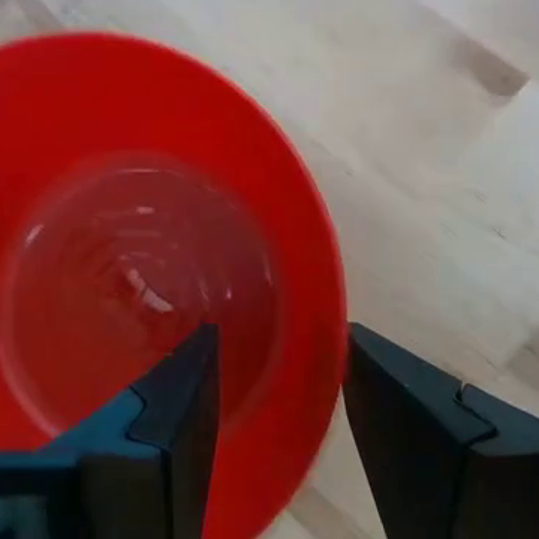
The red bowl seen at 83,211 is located 75 mm from the end effector's fingertips.
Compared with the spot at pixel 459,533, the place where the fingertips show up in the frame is higher.
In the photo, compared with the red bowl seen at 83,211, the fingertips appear lower.
